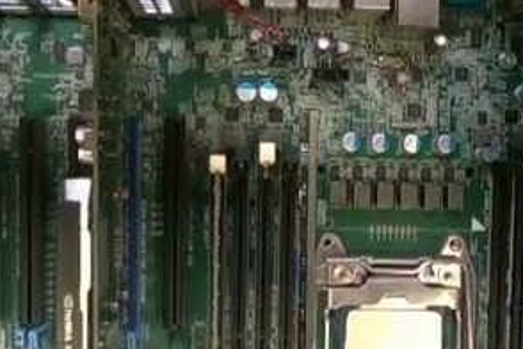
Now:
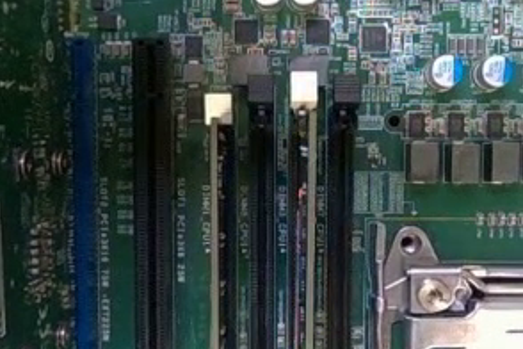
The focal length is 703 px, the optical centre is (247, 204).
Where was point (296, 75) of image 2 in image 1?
[263, 144]
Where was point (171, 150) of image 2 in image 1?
[186, 185]
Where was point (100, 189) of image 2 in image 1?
[141, 207]
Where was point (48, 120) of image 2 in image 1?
[122, 169]
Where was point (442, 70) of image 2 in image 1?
[348, 141]
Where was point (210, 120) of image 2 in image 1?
[213, 170]
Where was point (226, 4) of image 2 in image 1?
[220, 97]
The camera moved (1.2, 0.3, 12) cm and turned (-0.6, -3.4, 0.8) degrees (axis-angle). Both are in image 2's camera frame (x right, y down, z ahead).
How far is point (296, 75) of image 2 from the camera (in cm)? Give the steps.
Same point in image 1: (263, 144)
Lens distortion: small
Corrected for the turn = (263, 144) rotated by (0.6, 3.4, -0.8) degrees = (304, 136)
Disparity in y = 136 - 75 = 61 px
Pixels from centre = 136 - 204 = -68 px
Depth = (focal length · move down - pixels from centre · move ahead) / disparity = (703 · 0.3 - (-68) · 12) / 61 = (210.9 - (-816)) / 61 = 1026.9 / 61 = 16.8 cm
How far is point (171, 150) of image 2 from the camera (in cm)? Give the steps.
Same point in image 1: (186, 185)
Lens distortion: small
Corrected for the turn = (186, 185) rotated by (0.6, 3.4, -0.8) degrees = (228, 178)
Disparity in x = 228 - 171 = 57 px
Pixels from centre = 228 - 247 = -19 px
Depth = (focal length · move right - pixels from centre · move ahead) / disparity = (703 · 1.2 - (-19) · 12) / 57 = (843.6 - (-228)) / 57 = 1071.6 / 57 = 18.8 cm
